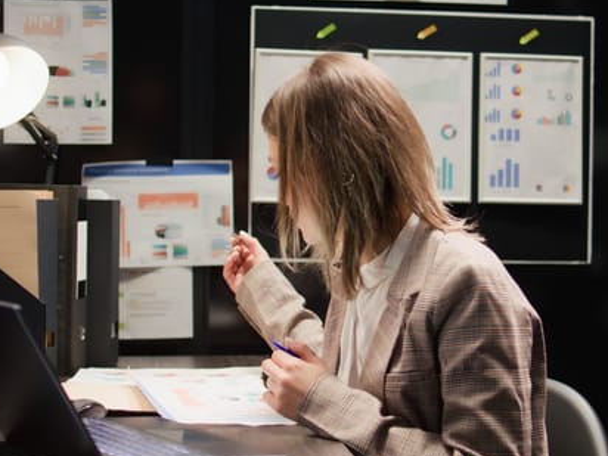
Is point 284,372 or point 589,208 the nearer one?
point 284,372

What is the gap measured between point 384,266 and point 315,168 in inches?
6.9

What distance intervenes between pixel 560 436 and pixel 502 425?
0.30 m

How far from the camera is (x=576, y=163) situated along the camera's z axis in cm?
222

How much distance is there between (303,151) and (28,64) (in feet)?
2.33

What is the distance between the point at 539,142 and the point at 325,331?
104cm

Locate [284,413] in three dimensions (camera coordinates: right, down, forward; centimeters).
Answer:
(-3, 24, 113)

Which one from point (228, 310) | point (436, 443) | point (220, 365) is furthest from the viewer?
point (228, 310)

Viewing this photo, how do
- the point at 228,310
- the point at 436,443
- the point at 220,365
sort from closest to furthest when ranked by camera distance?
the point at 436,443, the point at 220,365, the point at 228,310

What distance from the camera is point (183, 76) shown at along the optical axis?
215cm

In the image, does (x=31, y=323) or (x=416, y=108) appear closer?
(x=31, y=323)

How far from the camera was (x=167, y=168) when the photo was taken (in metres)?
2.13

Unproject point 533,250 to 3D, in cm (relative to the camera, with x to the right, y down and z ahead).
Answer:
(58, 6, 221)

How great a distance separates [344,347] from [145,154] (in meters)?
0.97

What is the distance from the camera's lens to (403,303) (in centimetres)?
117

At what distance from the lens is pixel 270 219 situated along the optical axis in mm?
2167

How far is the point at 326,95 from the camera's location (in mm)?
1219

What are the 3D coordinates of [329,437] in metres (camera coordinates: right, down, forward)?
(0.03, 0.26, 1.09)

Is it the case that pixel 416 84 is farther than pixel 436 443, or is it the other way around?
pixel 416 84

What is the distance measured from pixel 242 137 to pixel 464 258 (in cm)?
111

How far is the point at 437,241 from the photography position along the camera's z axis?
1203mm

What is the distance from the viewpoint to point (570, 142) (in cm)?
222

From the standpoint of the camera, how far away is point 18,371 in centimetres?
85
